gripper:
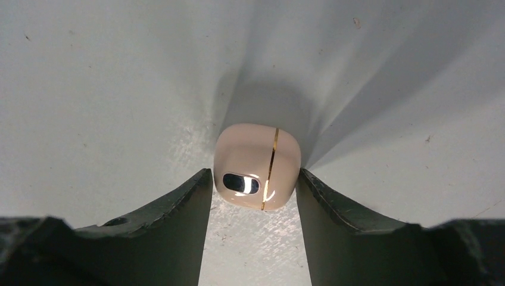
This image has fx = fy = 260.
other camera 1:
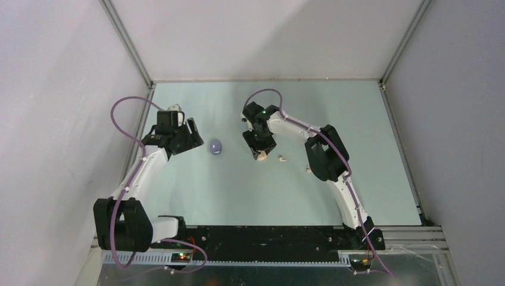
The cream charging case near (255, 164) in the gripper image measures 44 mm across.
